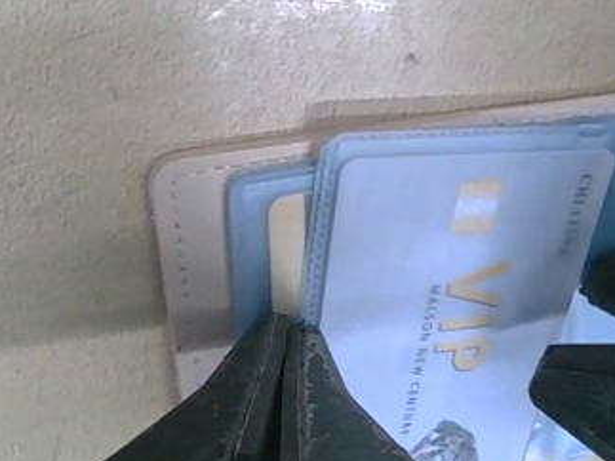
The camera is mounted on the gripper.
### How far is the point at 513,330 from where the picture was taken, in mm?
Estimated at 170 millimeters.

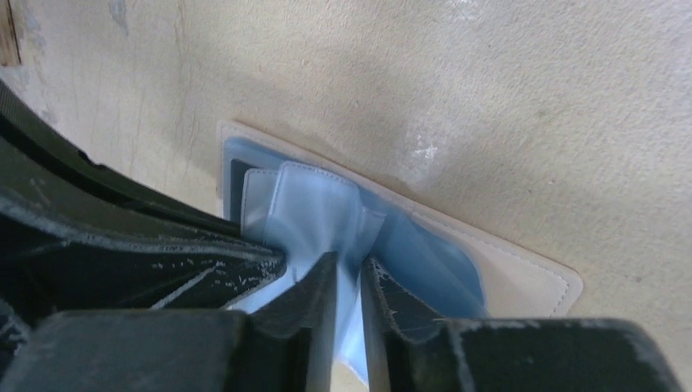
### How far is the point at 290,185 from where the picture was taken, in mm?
Estimated at 148 millimeters.

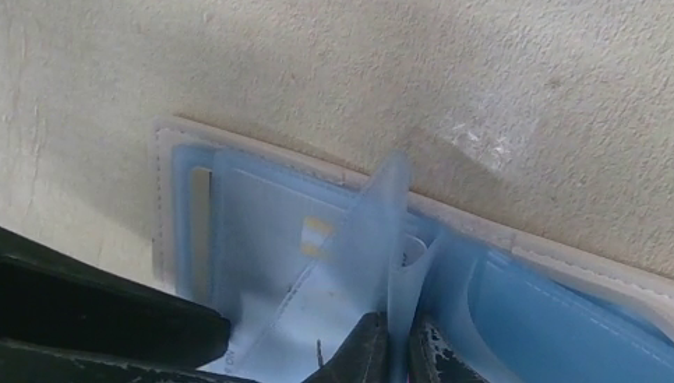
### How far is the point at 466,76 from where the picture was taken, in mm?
Estimated at 123 millimeters.

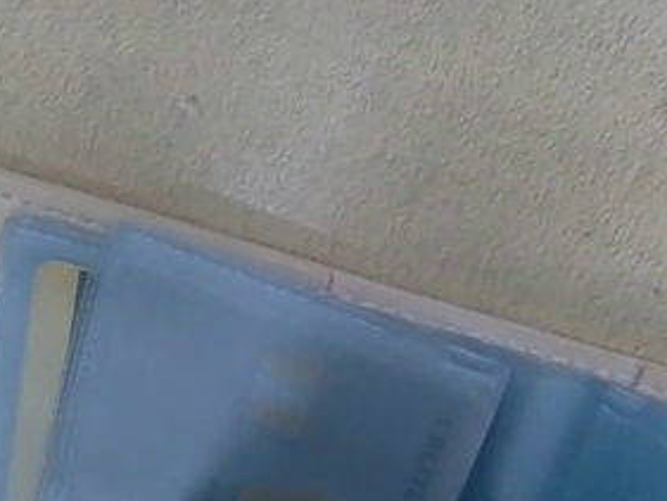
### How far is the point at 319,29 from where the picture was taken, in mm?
Estimated at 135 millimeters.

